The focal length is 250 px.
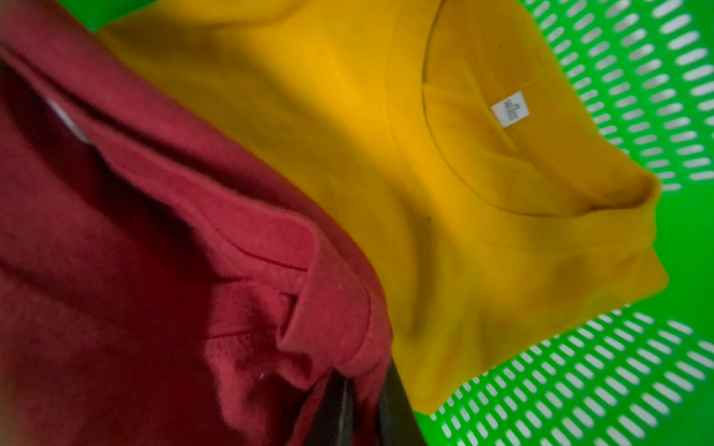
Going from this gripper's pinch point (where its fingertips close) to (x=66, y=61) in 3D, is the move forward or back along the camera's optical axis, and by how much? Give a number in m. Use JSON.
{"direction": "back", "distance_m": 0.026}

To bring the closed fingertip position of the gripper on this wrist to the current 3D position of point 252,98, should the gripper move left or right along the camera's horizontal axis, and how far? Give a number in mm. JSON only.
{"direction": "left", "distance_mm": 47}

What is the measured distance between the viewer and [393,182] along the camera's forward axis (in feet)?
0.416

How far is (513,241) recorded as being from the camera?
5.33 inches

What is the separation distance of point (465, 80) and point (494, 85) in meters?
0.016

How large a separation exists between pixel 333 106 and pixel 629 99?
147mm

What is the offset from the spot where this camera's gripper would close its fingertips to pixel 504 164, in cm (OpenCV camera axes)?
(7.4, -7.8, 3.2)

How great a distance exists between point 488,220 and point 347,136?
0.273ft

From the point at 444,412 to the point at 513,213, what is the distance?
149mm

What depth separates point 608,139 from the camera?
0.435ft

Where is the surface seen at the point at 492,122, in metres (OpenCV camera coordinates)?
(0.068, -0.047, 0.126)

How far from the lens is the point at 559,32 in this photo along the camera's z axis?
0.127m

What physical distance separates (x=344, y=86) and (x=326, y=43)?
0.059ft

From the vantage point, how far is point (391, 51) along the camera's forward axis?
0.118 metres

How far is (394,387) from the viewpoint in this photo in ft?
0.239

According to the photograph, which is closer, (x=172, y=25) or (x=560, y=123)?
(x=172, y=25)

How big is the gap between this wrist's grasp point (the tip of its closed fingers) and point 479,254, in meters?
0.086

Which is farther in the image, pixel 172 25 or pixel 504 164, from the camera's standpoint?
pixel 504 164

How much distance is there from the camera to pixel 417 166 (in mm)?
125

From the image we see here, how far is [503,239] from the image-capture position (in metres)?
0.135

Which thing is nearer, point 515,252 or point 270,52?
point 270,52

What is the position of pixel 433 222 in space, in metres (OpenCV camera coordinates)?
(0.040, 0.000, 0.133)

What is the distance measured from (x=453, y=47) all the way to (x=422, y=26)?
19mm

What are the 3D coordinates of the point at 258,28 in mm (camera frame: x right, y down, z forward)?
(-43, -77, 107)

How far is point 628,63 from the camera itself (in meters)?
0.119
